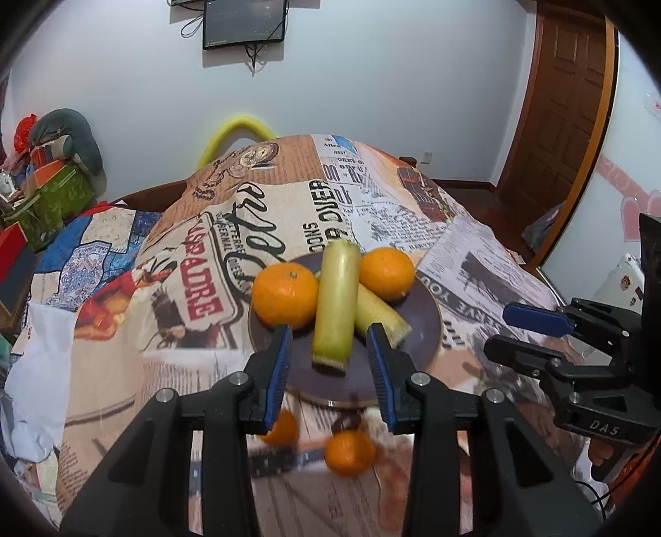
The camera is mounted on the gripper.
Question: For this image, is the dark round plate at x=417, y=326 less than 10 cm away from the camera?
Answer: No.

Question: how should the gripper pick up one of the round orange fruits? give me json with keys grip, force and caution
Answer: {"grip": "close the fingers on opposite sides, around the middle", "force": "light", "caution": "don't squeeze hard or the fruit could bruise, and watch that it doesn't roll away"}

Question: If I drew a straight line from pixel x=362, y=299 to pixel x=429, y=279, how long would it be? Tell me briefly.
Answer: I get 11.8 cm.

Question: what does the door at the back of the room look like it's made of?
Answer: it looks like it's made of brown wood.

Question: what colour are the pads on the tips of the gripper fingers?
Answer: the pads on the fingertips are blue.

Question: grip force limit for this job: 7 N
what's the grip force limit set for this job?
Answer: the grip force limit is 7 N.

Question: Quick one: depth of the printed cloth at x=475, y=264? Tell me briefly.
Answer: Roughly 34.4 cm from the viewpoint.

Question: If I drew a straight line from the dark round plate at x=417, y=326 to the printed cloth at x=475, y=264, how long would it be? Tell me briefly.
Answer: About 17.5 cm apart.

